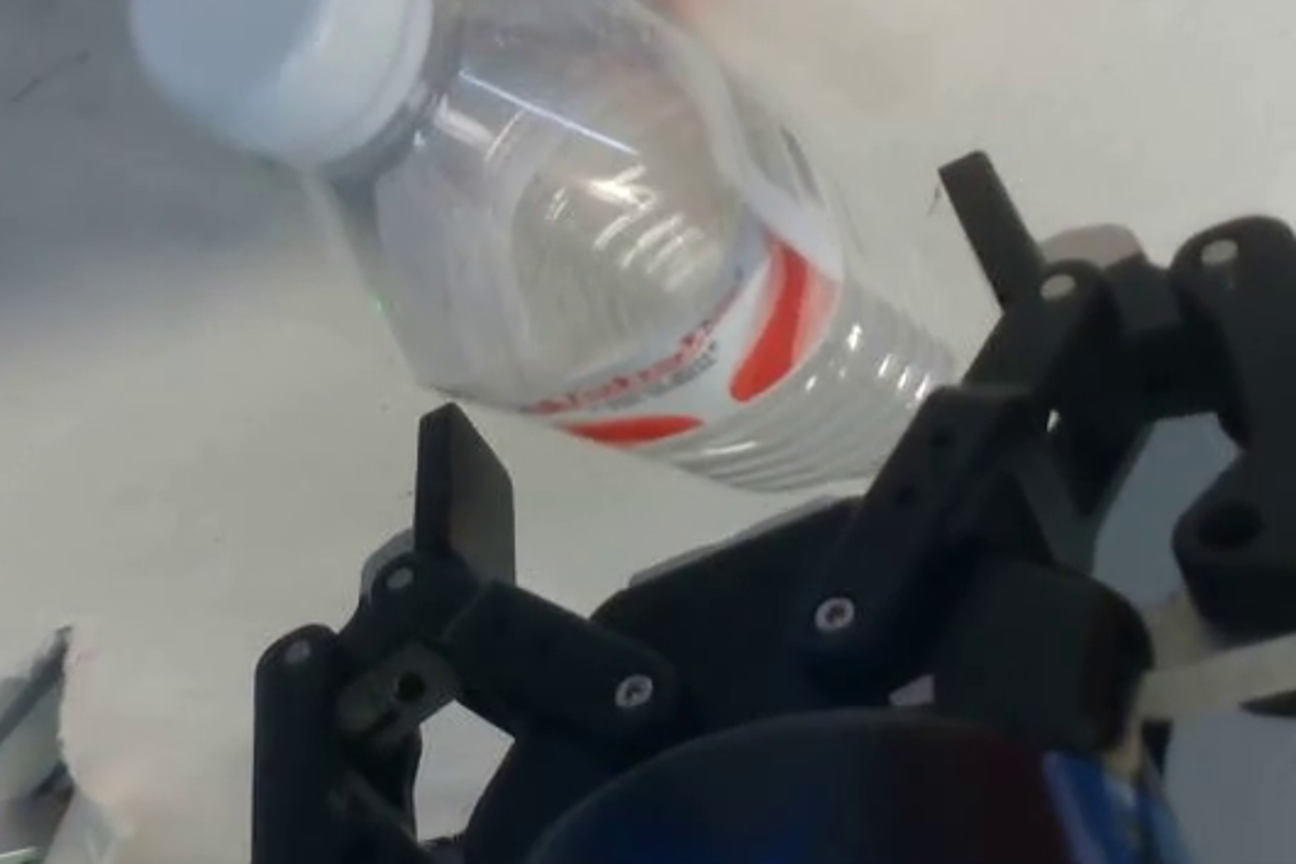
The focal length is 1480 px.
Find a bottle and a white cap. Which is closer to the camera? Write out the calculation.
Bottle: at (604, 252), depth ≈ 20.0 cm
White cap: at (284, 32), depth ≈ 15.9 cm
Compare the depths: 15.9 < 20.0
Closer: white cap
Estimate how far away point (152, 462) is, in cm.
34.1
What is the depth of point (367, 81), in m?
0.166
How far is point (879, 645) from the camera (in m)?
0.146
